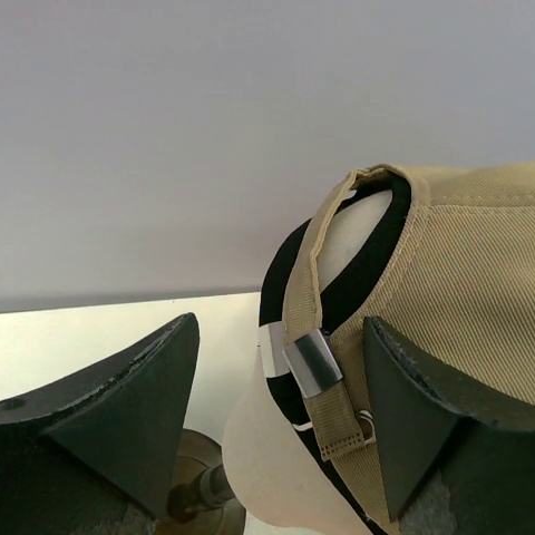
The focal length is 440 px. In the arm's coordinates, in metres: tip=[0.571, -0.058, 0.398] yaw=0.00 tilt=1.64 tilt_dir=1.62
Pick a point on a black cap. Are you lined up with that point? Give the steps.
Black cap: pixel (371, 262)
Going straight down, the gripper lands at: (267, 335)
Error right in the image ≈ 0.017 m
Error up in the image ≈ 0.016 m
Image right, in the arm's axes = (cos(yaw), sin(yaw)) = (cos(0.00), sin(0.00)) = (1.000, 0.000)
Image up, in the arm's axes = (-sin(yaw), cos(yaw)) = (0.000, 1.000)
Move = error right · image right + error up · image up = 0.017 · (1.000, 0.000) + 0.016 · (0.000, 1.000) = (0.017, 0.016) m
Goal = tip + move = (0.571, -0.058) + (0.017, 0.016) = (0.588, -0.042) m
Distance to move = √(0.017² + 0.016²) = 0.023 m
Lined up (within 0.02 m)? 0.023 ≥ 0.02, so no
